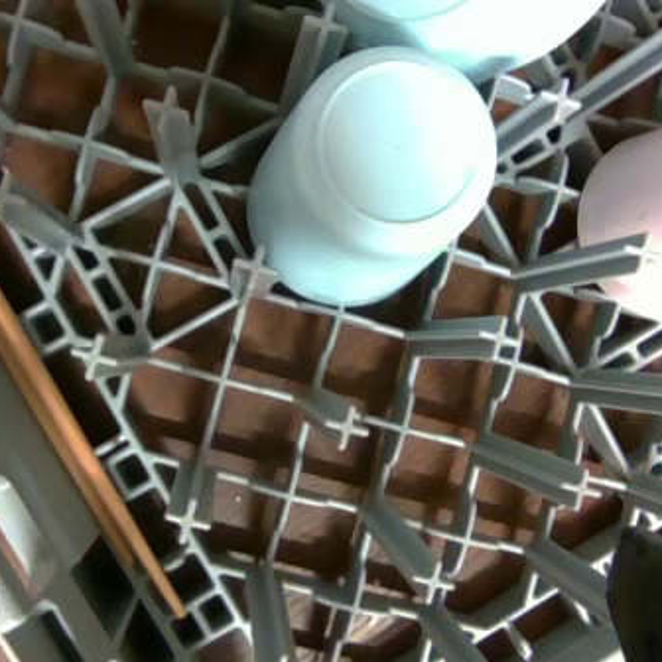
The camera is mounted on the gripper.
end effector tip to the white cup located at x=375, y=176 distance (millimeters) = 113
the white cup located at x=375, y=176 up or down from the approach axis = up
